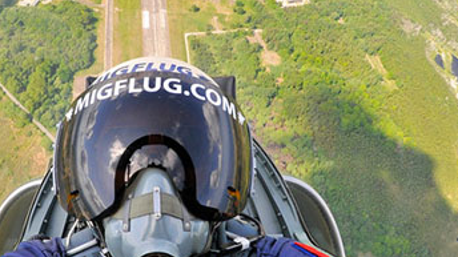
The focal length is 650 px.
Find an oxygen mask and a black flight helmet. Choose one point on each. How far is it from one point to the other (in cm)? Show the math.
Oxygen mask: pixel (153, 228), depth: about 82.5 cm
Black flight helmet: pixel (153, 136), depth: about 89.3 cm
Gap in the image plane: about 11.9 cm
Depth gap = 89.3 - 82.5 = 6.8 cm
Distance = sqrt(gap in the image plane^2 + depth gap^2) = sqrt(11.9^2 + 6.8^2) = 13.7 cm
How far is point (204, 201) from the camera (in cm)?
88.2
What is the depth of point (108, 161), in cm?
89.1
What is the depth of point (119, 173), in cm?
88.2
